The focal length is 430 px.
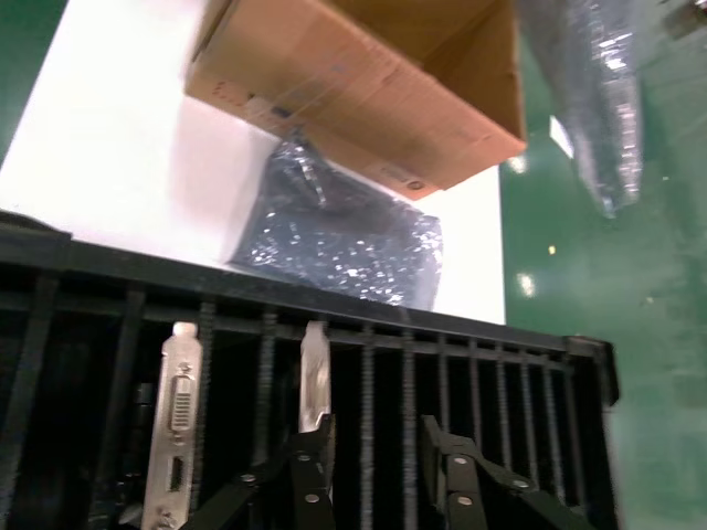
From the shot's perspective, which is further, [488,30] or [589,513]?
[488,30]

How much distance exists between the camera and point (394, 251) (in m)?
0.498

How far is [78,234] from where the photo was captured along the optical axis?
0.331 metres

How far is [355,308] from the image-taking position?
29.1cm

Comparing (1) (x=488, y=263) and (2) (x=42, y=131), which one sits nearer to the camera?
(2) (x=42, y=131)

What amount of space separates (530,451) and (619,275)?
2.768 metres

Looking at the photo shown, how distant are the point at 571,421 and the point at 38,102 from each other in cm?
56.9

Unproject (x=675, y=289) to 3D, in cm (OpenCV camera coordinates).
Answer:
(248.3, 17.2, 332.5)

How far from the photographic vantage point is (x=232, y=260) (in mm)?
399

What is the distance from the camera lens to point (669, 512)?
2.559 meters

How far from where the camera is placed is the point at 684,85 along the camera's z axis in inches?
183.97

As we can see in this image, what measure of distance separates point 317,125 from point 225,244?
153 mm

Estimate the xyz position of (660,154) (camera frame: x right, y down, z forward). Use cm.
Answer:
(267.0, -99.9, 375.6)

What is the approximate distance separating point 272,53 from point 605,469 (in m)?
0.507

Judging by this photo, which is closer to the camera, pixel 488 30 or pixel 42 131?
pixel 42 131

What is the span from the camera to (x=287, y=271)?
409 millimetres

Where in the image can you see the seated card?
(178, 424)

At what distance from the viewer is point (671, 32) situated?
480.7 centimetres
